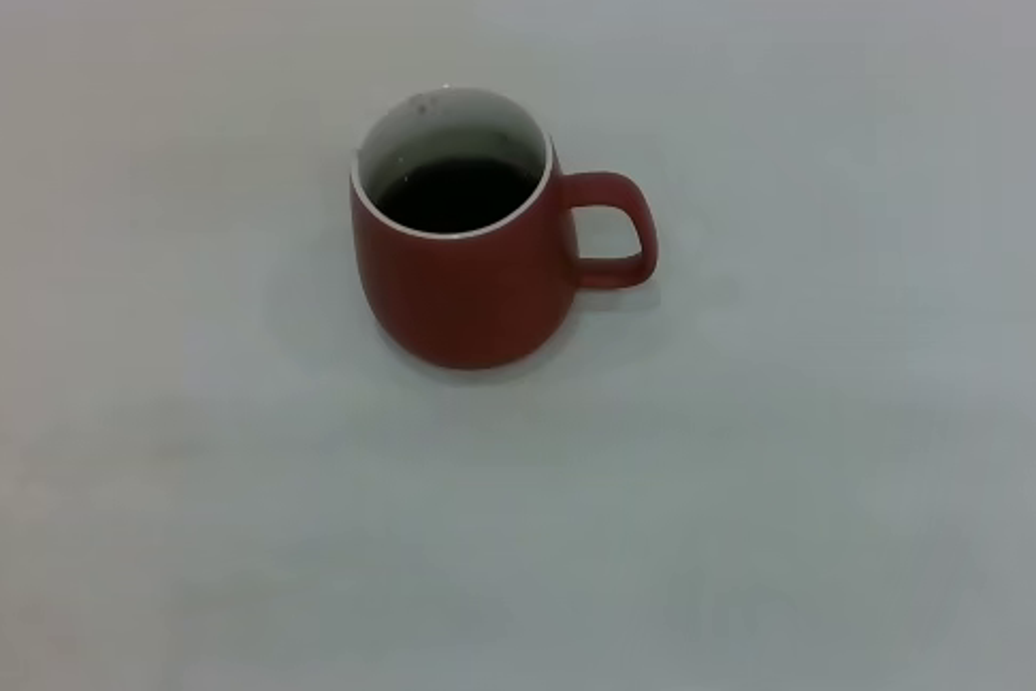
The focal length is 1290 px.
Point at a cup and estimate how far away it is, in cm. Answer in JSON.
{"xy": [470, 237], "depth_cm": 49.1}
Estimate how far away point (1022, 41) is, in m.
0.675
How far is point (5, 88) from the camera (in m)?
0.653
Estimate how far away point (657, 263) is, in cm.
60.1
